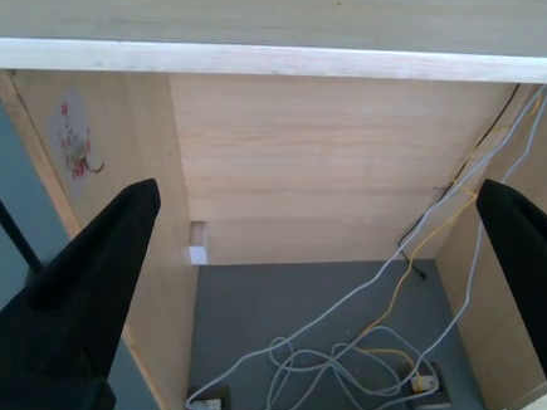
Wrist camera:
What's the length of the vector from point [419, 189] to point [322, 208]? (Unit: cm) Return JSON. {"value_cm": 25.9}
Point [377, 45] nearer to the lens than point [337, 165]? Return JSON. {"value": true}
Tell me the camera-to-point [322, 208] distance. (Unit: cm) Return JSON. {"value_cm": 113.6}
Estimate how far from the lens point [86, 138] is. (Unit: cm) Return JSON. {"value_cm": 34.5}
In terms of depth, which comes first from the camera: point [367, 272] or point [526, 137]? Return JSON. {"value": "point [526, 137]"}
